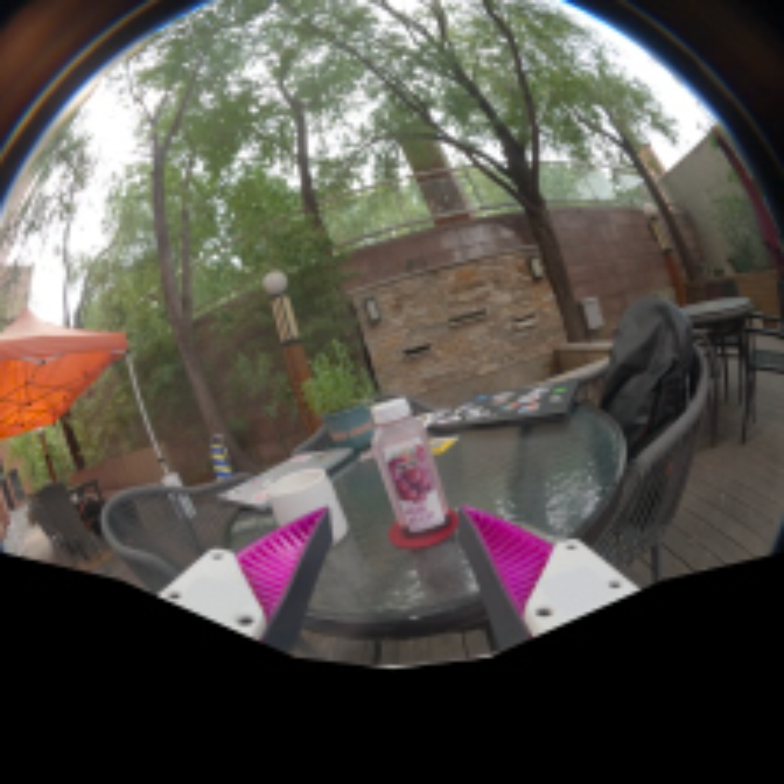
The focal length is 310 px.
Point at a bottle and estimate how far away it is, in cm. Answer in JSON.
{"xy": [400, 449], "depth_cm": 32.6}
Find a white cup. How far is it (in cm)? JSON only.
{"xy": [299, 495], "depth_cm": 34.6}
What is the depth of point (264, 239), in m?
2.824
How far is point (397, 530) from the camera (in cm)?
36.1
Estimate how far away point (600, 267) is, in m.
3.384
